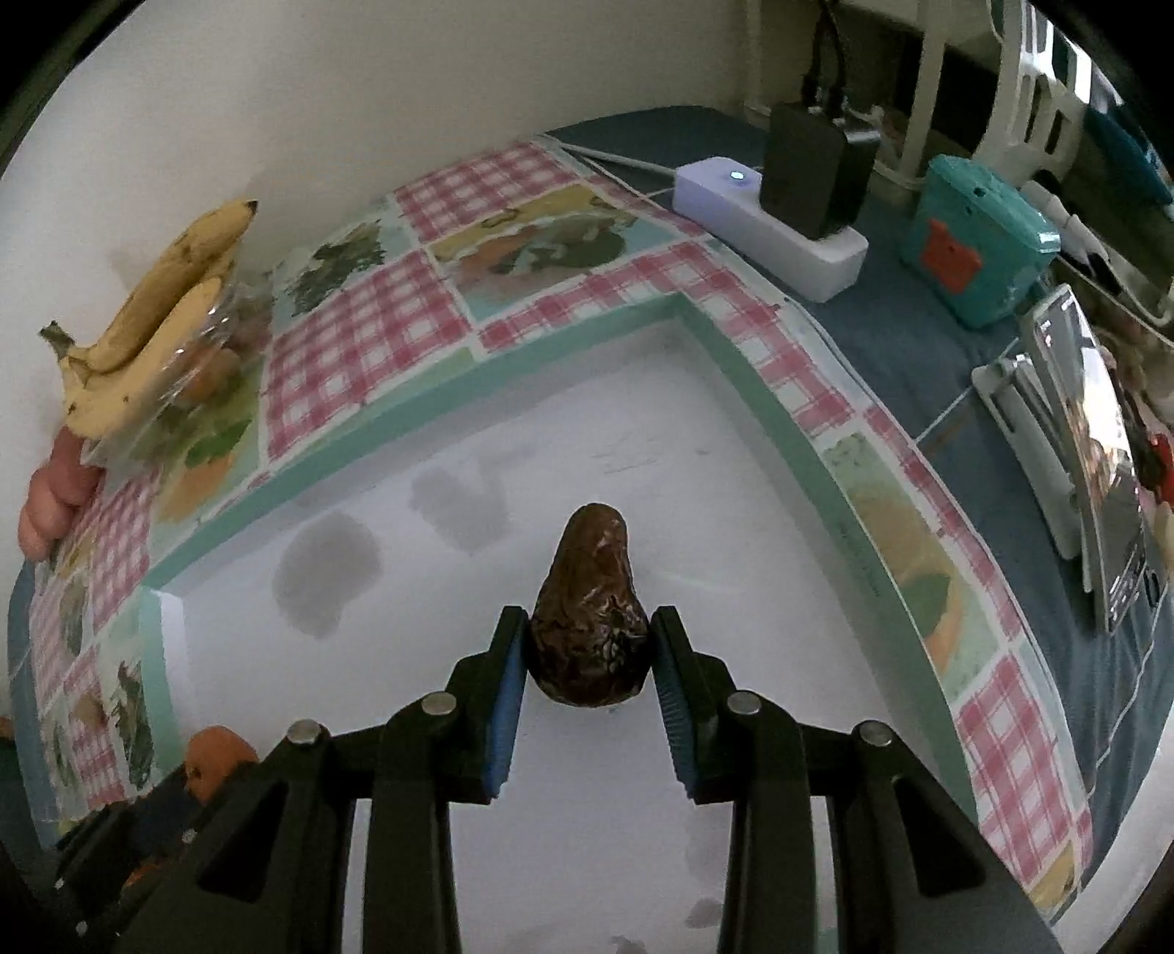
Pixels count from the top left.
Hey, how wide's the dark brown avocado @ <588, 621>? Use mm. About 28 millimetres, judging by the image.
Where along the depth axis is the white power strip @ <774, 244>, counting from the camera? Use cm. 18.9 centimetres.
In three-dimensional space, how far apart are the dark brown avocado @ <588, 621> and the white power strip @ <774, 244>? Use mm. Looks like 206 millimetres.
